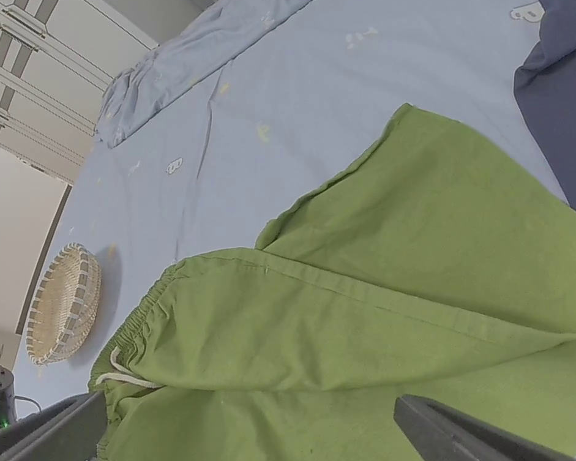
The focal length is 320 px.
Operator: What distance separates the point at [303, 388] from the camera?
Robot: Around 0.235 metres.
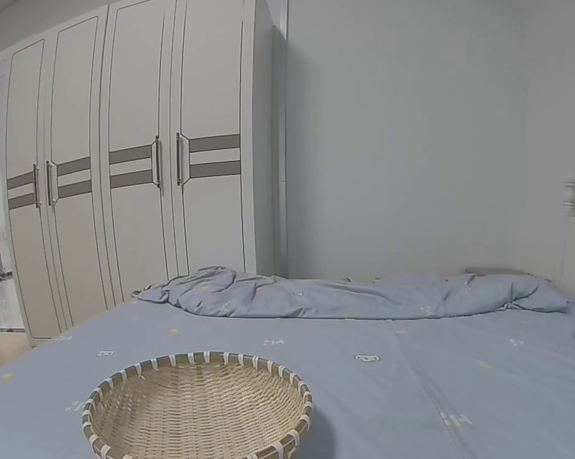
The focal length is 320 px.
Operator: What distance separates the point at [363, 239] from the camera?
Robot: Around 1.920 metres.
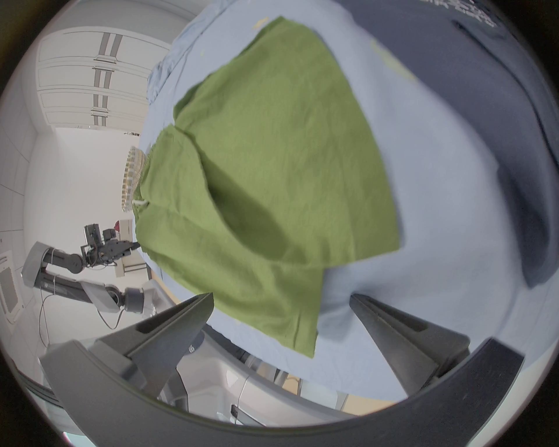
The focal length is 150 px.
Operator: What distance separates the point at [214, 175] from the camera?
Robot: Around 0.136 metres.
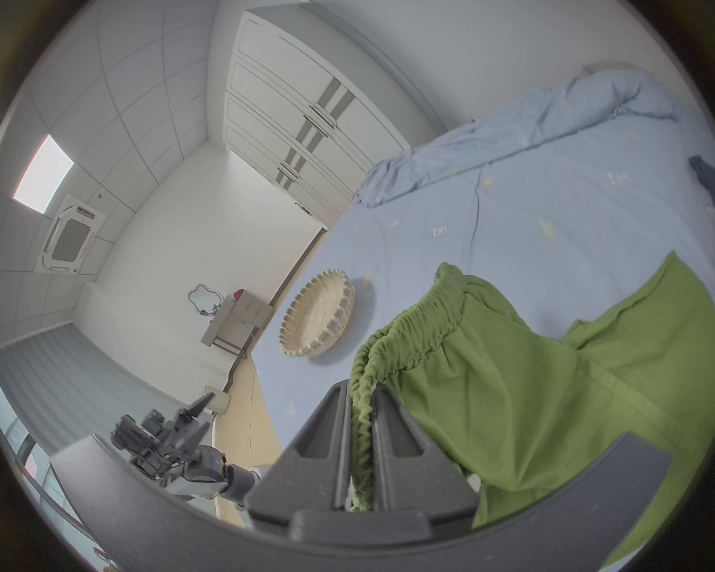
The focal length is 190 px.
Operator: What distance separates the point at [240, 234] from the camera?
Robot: Around 3.018 metres.
